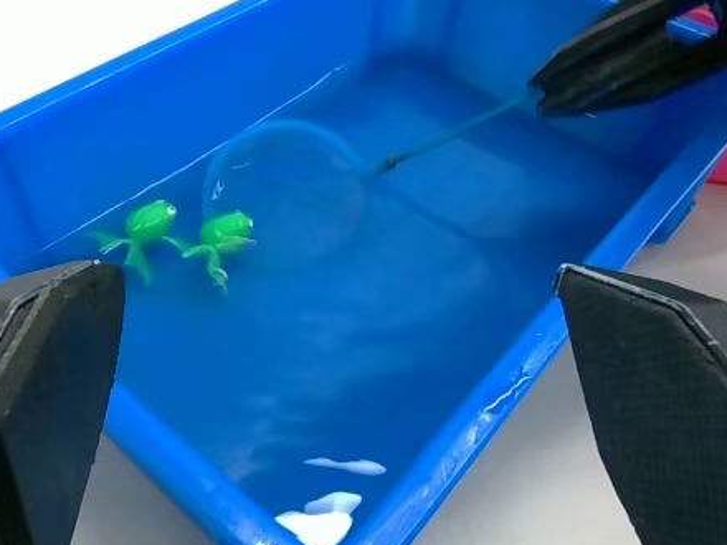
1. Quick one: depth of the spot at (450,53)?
36.1 centimeters
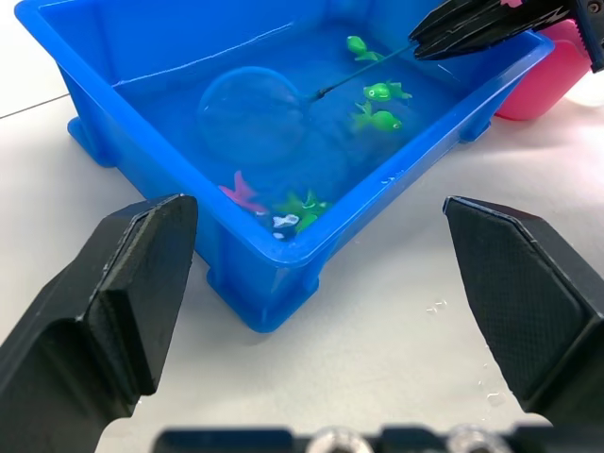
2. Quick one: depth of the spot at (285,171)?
23.3 centimeters
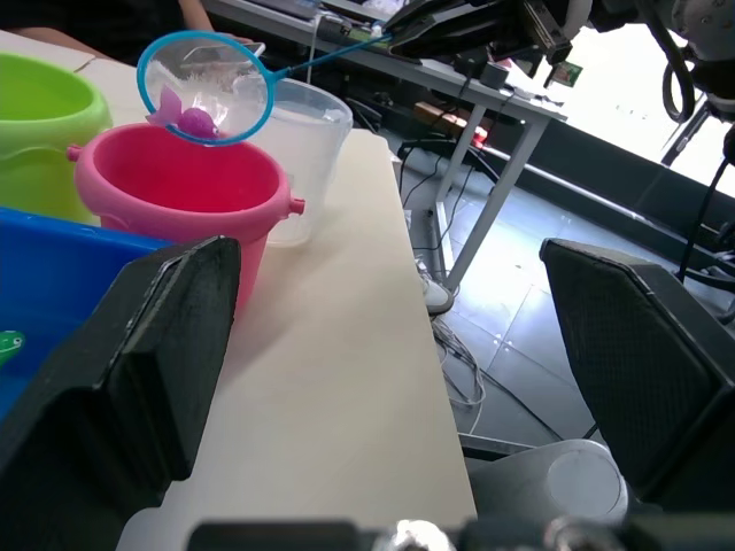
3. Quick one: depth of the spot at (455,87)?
102.1 centimeters
